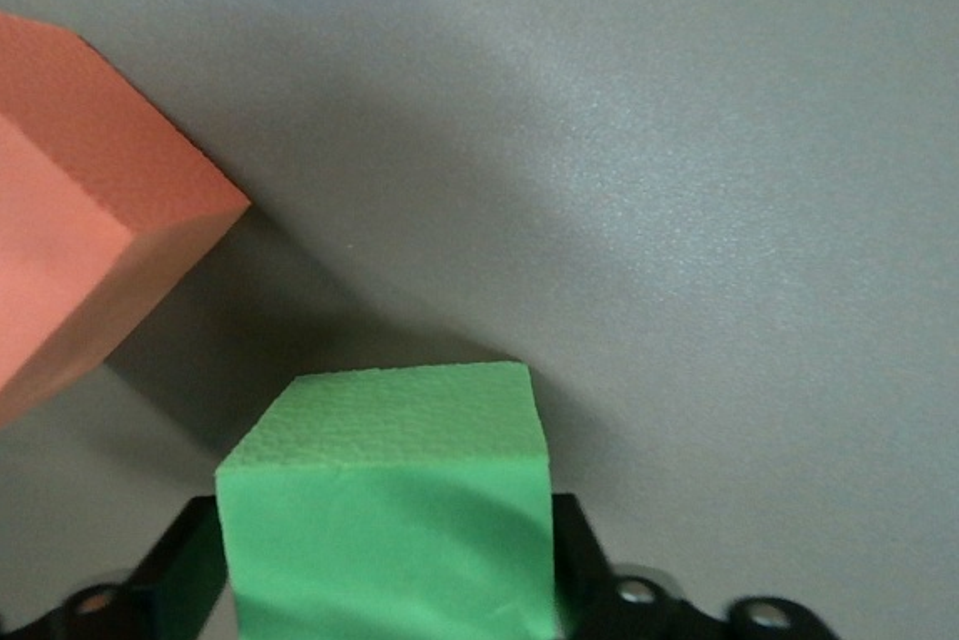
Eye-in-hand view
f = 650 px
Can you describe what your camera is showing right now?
A green block sits between my black gripper jaws at the bottom of the view. An orange-pink block is partly visible at the upper left, and both are seen against a plain grey surface with soft shadows.

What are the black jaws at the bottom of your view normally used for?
Gripping and holding objects

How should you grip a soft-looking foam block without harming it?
Close the jaws gently on two opposite flat sides, using only enough force to stop it slipping.

